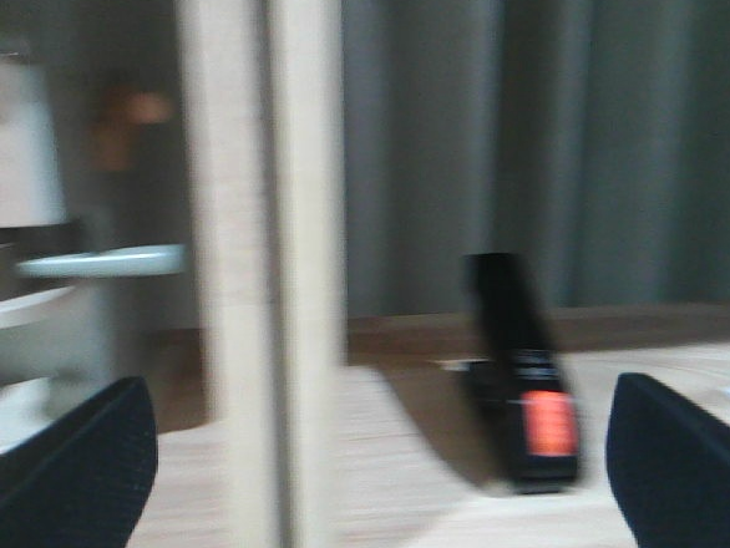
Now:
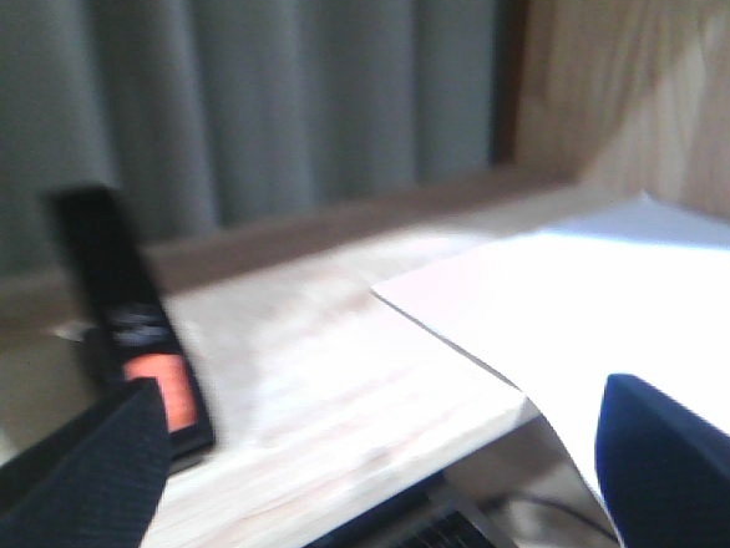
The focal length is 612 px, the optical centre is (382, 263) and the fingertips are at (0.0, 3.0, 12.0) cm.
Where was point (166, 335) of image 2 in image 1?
[555, 377]
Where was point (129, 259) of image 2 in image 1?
[523, 313]
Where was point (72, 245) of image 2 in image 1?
[483, 295]
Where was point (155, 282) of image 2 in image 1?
[544, 335]
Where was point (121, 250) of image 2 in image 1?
[519, 306]
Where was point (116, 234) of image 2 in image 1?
[516, 293]
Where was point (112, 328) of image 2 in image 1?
[511, 362]
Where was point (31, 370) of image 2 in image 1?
[424, 386]
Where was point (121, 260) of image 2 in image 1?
[518, 313]
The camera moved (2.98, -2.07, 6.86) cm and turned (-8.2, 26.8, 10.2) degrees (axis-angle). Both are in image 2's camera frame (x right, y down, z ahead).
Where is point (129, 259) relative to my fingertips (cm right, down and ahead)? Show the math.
Same point in image 1: (523, 313)
Lens distortion: small
Corrected for the turn = (523, 313) rotated by (8.2, -26.8, -10.2) degrees = (231, 224)
Disparity in x = 231 - 129 = 102 px
Pixels from centre = 231 - 382 = -151 px
Depth = (focal length * move right - pixels from centre * move ahead) / disparity = (612 * 2.98 - (-151) * 6.86) / 102 = (1823.76 - (-1035.86)) / 102 = 2859.62 / 102 = 28.0 cm
Right of the camera = (x - centre x) * depth / focal length = (129 - 382) * 28.0 / 612 = -11.6 cm
Down from the camera = (y - centre y) * depth / focal length = (259 - 263) * 28.0 / 612 = -0.2 cm
Offset = (right, down, depth) - fingertips = (-11.6, -0.2, 28.0) - (0.0, 3.0, 12.0) = (-11.6, -3.2, 16.0) cm
Between the fingers? no
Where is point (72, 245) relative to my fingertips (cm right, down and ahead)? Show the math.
Same point in image 1: (483, 295)
Lens distortion: small
Corrected for the turn = (483, 295) rotated by (8.2, -26.8, -10.2) degrees = (187, 213)
Disparity in x = 187 - 72 = 115 px
Pixels from centre = 187 - 382 = -195 px
Depth = (focal length * move right - pixels from centre * move ahead) / disparity = (612 * 2.98 - (-195) * 6.86) / 115 = (1823.76 - (-1337.7)) / 115 = 3161.46 / 115 = 27.5 cm
Right of the camera = (x - centre x) * depth / focal length = (72 - 382) * 27.5 / 612 = -13.9 cm
Down from the camera = (y - centre y) * depth / focal length = (245 - 263) * 27.5 / 612 = -0.8 cm
Offset = (right, down, depth) - fingertips = (-13.9, -0.8, 27.5) - (0.0, 3.0, 12.0) = (-13.9, -3.8, 15.5) cm
Between the fingers? no
